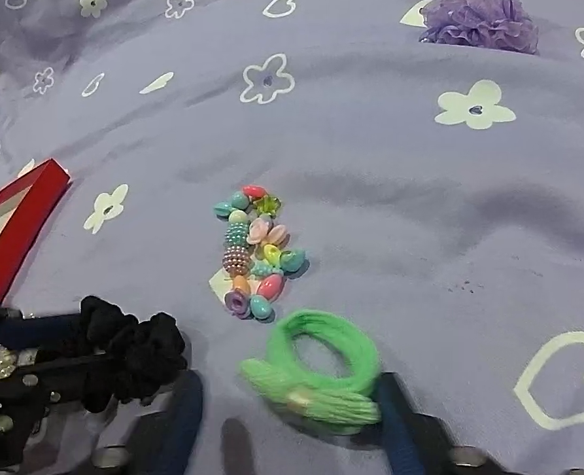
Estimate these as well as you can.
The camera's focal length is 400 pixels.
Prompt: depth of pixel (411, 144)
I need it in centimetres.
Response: 18.9 cm

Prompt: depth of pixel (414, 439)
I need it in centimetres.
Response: 8.3 cm

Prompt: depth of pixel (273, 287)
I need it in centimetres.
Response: 16.7 cm

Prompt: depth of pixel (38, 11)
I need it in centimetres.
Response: 43.6 cm

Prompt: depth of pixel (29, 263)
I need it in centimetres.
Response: 28.1 cm

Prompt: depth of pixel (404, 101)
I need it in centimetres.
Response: 21.2 cm

